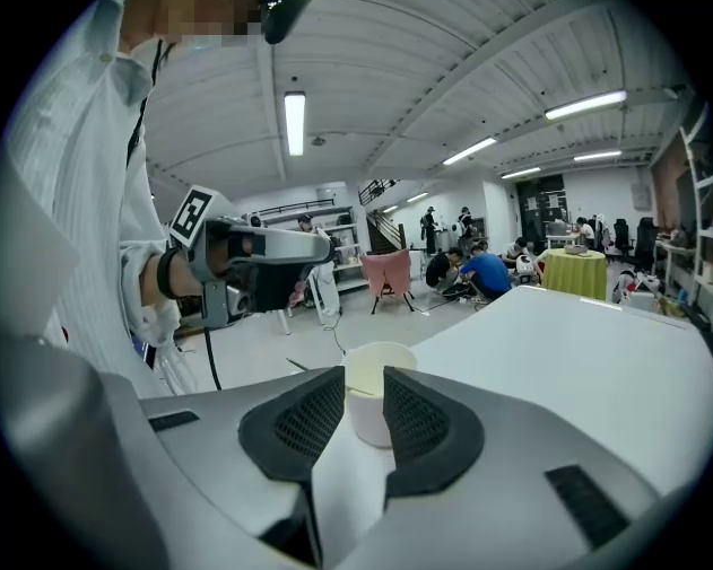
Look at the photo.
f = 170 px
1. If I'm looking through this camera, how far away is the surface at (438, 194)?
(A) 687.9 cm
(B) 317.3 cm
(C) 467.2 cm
C
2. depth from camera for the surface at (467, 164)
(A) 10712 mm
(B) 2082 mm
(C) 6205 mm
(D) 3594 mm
D
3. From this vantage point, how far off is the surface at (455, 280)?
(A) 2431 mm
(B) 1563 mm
A
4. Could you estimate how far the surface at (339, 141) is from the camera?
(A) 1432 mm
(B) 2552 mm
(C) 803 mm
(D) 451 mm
B
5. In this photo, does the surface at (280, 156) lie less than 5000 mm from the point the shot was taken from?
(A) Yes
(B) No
A
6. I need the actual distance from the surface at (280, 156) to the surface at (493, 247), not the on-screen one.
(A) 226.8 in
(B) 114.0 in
A
